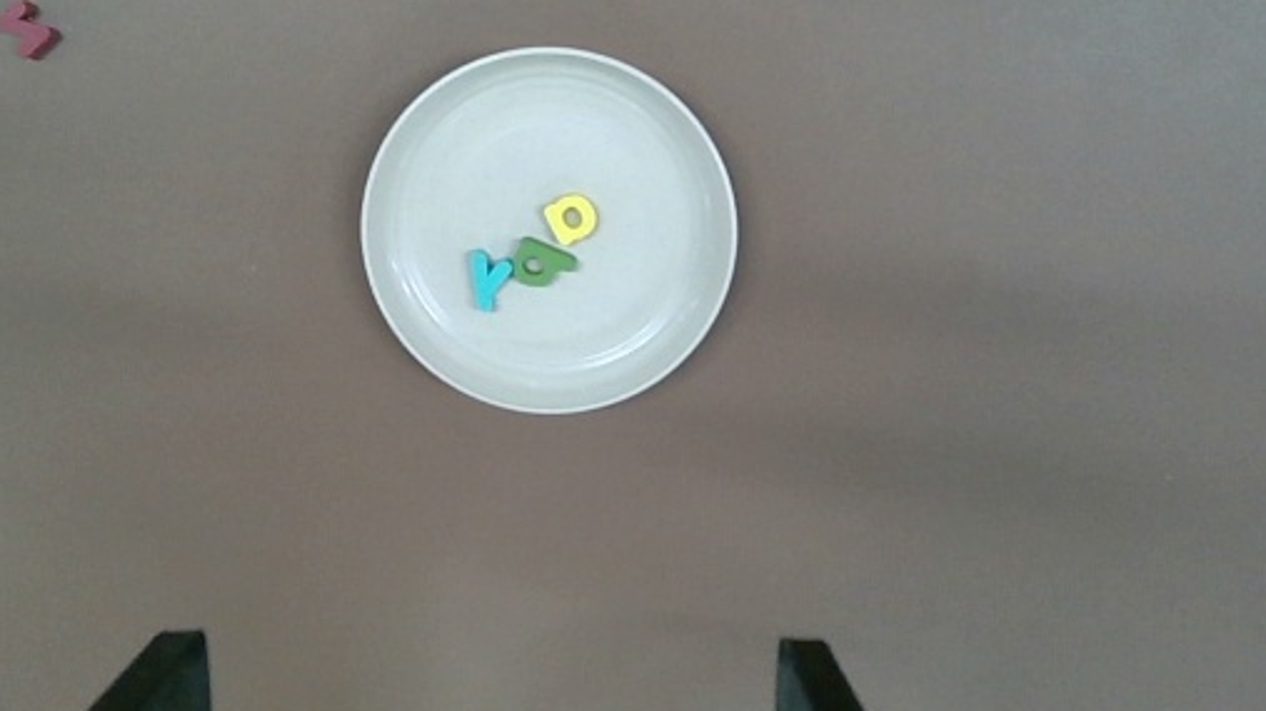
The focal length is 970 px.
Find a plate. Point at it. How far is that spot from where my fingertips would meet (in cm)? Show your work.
Where the fingertips would meet: pixel (502, 660), depth ≈ 16.4 cm
Plate: pixel (528, 128), depth ≈ 51.3 cm
Forward = object depth − fingertip depth = 51.3 − 16.4 = 34.9 cm
Right of the fingertips ≈ -0.9 cm
Down from the fingertips ≈ -15.5 cm
Distance = √(forward² + right² + down²) = √(34.9² + (-0.9)² + (-15.5)²) = 38.2 cm
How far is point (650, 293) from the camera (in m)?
0.537
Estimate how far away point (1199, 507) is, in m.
0.567
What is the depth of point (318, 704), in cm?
63.4
